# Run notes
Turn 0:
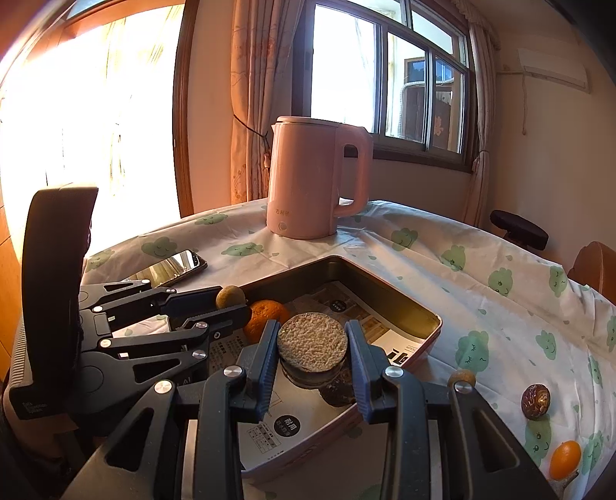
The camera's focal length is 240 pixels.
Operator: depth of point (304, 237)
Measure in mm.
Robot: Approximately 421 mm
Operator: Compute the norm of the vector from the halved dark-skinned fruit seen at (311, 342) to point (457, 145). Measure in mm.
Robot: Approximately 2389 mm
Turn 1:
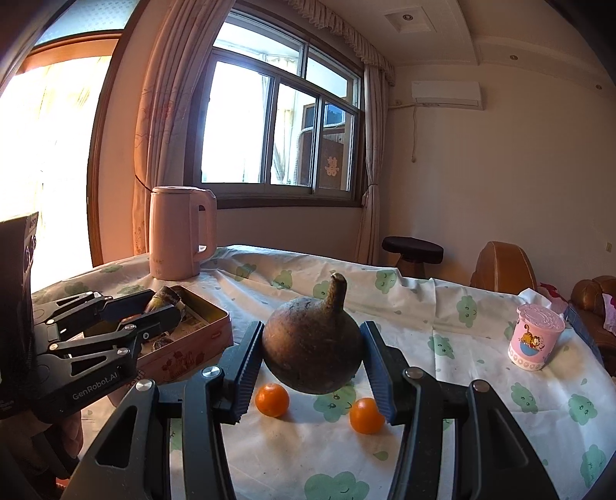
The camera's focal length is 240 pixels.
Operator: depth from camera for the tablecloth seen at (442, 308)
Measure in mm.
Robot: Approximately 383 mm
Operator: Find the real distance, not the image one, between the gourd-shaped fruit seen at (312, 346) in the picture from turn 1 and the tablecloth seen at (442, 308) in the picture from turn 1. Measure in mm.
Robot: Approximately 383 mm
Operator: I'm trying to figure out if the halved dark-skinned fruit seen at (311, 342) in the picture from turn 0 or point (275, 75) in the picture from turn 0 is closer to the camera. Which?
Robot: The halved dark-skinned fruit seen at (311, 342) in the picture from turn 0
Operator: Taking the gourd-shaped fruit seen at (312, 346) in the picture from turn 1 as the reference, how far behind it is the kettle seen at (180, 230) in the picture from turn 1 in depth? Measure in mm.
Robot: Approximately 385 mm
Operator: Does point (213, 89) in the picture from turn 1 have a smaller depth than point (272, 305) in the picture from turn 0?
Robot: Nope
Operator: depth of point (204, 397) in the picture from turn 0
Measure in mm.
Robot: Approximately 61 mm
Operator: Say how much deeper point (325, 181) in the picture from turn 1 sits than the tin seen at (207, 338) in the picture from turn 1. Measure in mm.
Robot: Approximately 1843 mm
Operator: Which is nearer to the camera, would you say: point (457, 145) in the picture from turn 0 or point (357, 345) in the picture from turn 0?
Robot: Point (357, 345) in the picture from turn 0
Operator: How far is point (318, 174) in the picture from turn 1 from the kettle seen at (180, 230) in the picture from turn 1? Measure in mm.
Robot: Approximately 1657 mm
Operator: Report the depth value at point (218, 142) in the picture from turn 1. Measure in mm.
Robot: Approximately 1248 mm
